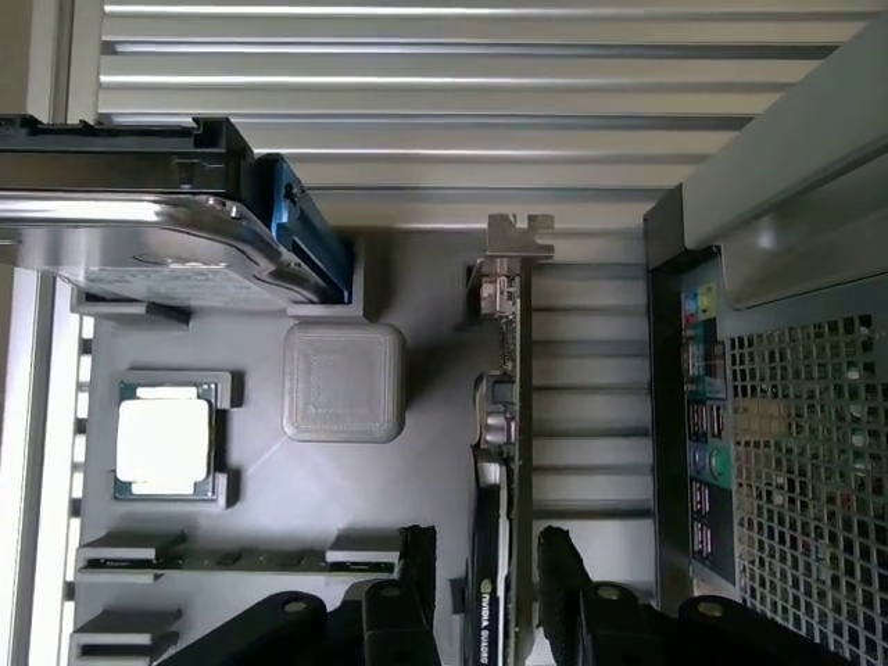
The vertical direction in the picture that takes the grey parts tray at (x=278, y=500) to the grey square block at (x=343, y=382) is up.
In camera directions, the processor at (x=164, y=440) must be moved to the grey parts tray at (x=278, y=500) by 1.9 inches right, 1.2 inches down and 0.5 inches forward.
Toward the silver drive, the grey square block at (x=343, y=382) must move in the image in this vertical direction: up.
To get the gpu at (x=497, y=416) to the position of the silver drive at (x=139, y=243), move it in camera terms 4.0 inches left, 2.1 inches up and 2.0 inches back.
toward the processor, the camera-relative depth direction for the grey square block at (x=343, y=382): farther
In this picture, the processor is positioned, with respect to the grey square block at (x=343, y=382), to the left.
